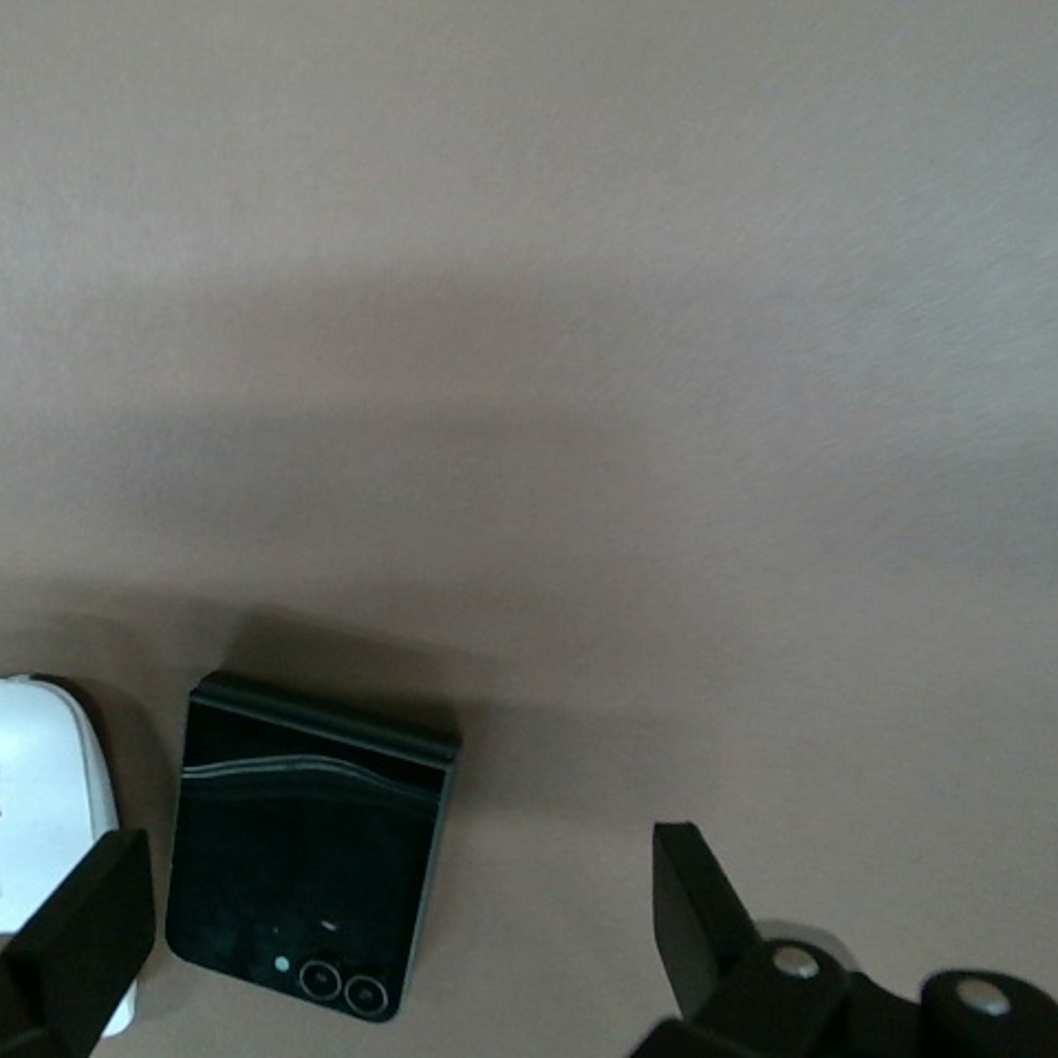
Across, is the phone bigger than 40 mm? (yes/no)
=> yes
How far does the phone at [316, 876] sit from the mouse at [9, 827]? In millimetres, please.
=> approx. 84 mm
